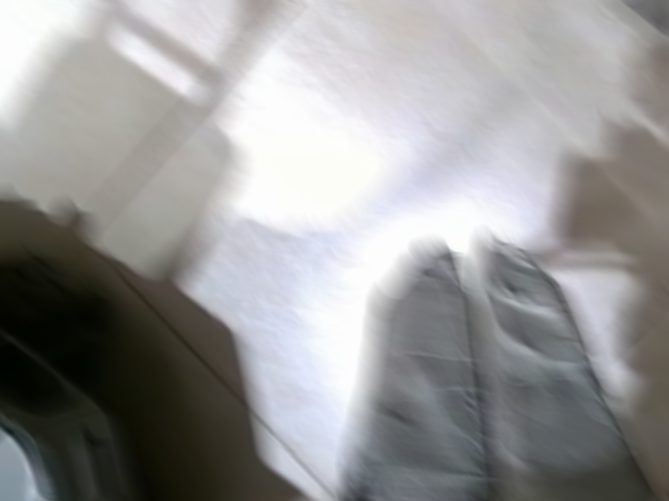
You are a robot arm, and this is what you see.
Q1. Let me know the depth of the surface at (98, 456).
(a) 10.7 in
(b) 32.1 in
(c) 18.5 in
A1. c

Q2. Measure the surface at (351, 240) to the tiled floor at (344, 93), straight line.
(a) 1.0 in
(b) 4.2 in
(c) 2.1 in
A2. b

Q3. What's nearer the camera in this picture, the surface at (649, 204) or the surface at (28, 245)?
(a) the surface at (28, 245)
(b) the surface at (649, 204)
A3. b

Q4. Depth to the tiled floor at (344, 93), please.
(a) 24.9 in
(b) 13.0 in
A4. a

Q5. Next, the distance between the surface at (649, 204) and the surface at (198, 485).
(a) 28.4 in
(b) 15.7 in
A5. b

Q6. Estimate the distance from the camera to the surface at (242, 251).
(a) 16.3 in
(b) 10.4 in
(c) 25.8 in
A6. c

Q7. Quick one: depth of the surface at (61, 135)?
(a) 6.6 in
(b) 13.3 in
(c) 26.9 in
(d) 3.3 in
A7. c

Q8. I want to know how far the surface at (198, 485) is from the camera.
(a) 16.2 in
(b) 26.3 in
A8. b

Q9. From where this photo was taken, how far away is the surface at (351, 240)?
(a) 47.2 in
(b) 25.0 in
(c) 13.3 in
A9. b

